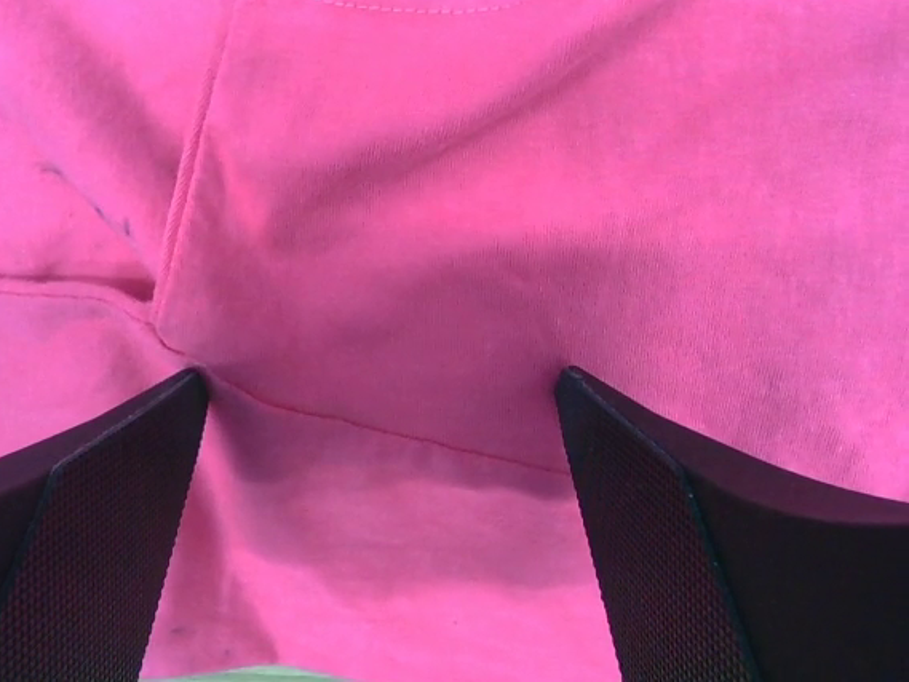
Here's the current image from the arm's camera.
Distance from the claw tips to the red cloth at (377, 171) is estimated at 50 millimeters.
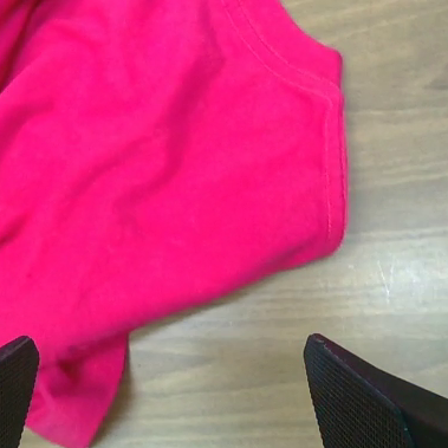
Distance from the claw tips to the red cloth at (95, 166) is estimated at 144 millimeters.
